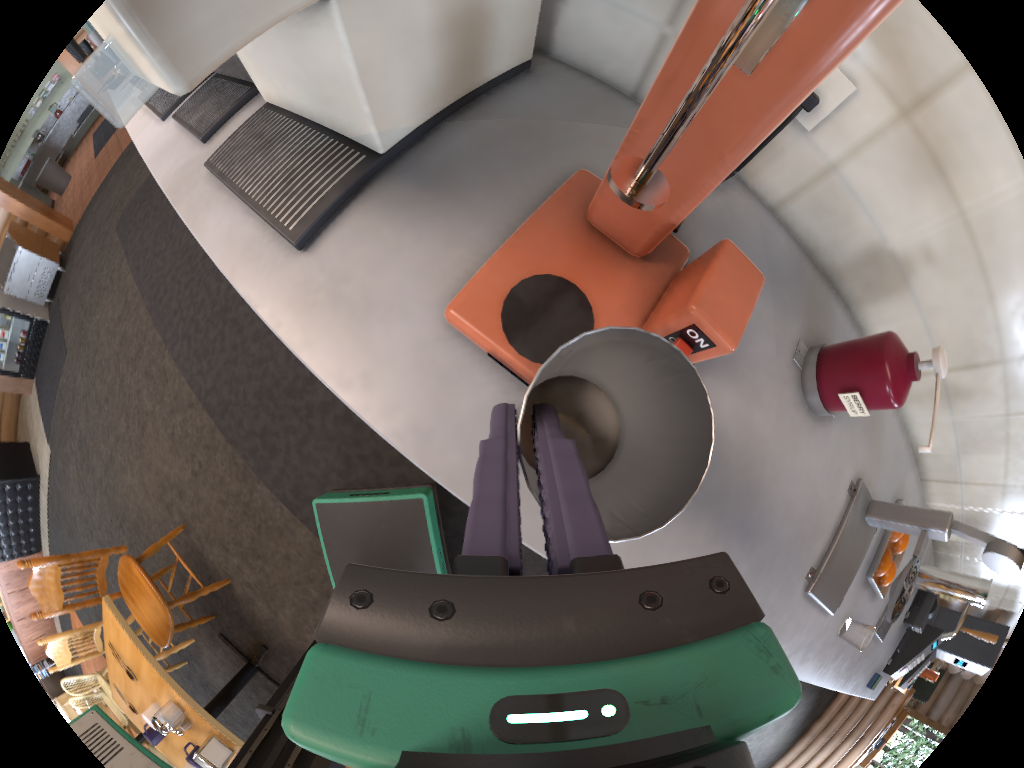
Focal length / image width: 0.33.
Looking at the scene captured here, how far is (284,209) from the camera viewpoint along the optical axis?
30.5cm

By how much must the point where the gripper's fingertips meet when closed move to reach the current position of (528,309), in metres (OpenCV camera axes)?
(0.010, -0.087, 0.142)

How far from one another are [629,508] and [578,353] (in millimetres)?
88

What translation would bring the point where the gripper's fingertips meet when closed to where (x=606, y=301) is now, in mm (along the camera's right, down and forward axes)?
(88, -99, 151)

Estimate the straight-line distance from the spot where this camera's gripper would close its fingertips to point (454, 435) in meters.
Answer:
0.168

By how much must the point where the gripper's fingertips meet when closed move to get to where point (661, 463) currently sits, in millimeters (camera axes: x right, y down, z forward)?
(79, 28, 8)

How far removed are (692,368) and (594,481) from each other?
0.360ft

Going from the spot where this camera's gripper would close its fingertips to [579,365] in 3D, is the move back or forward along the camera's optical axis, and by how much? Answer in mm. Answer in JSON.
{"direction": "forward", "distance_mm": 44}

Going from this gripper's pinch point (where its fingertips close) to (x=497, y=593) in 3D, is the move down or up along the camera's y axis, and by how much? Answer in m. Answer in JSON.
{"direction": "down", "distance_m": 0.020}

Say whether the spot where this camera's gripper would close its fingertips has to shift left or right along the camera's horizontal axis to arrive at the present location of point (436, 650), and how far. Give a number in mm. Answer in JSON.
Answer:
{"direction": "left", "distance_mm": 18}

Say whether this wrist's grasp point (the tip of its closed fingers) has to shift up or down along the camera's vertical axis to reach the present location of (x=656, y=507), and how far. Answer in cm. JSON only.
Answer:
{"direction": "down", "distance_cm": 4.5}

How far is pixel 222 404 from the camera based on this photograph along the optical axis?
1119 millimetres

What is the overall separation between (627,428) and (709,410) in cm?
8.7

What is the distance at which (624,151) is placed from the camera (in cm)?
20.9

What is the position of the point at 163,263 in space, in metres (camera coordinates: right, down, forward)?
(-2.068, -0.715, 1.131)

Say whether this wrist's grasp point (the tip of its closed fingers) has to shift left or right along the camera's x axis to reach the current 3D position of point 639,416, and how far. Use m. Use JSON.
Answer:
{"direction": "right", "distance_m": 0.078}

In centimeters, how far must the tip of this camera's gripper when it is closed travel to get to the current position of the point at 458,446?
16.8

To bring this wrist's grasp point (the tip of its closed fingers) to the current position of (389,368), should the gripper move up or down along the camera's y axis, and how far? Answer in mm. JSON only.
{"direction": "up", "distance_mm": 33}

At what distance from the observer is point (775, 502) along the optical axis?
13.51 inches

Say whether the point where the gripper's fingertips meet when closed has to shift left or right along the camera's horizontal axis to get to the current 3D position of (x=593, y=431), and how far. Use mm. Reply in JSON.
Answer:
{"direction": "right", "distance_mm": 53}
